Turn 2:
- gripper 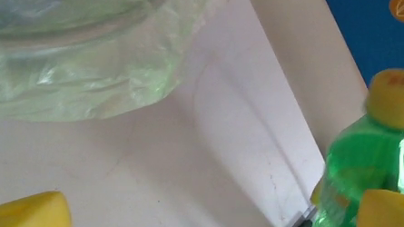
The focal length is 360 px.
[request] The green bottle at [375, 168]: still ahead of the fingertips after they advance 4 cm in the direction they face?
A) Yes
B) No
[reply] A) Yes
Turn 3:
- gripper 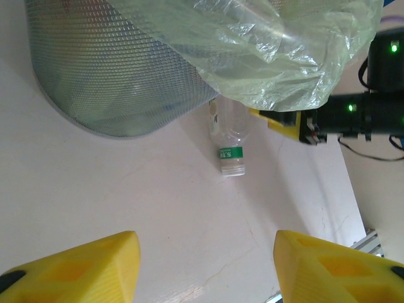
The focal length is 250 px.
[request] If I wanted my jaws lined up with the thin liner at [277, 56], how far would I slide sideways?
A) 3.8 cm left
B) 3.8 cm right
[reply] B) 3.8 cm right
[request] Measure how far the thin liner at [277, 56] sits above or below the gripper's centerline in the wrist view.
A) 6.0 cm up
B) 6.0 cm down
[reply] A) 6.0 cm up
